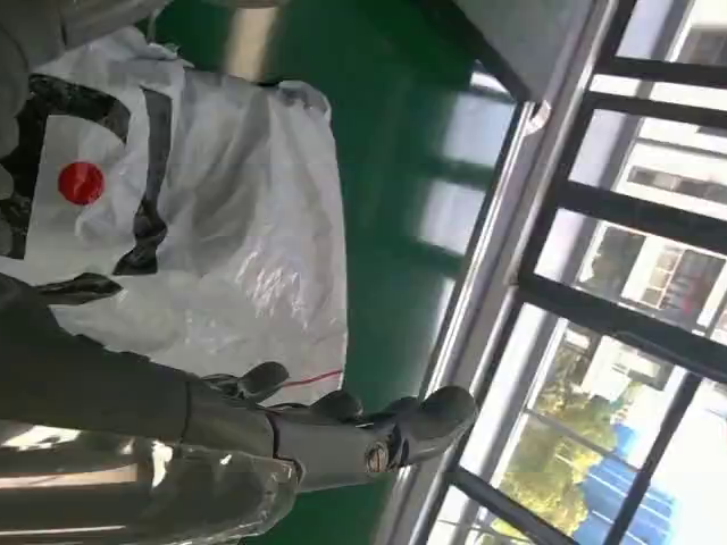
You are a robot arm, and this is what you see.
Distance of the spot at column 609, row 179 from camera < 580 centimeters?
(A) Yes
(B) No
A
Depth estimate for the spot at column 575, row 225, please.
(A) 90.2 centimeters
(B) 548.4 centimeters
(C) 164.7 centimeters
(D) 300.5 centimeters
D
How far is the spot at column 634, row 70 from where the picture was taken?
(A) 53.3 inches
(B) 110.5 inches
B
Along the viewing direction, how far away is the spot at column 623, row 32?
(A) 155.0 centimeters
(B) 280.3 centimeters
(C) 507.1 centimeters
B
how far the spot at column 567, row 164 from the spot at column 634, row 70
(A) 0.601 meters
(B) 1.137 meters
A
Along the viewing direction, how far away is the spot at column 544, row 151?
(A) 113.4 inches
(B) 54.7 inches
A
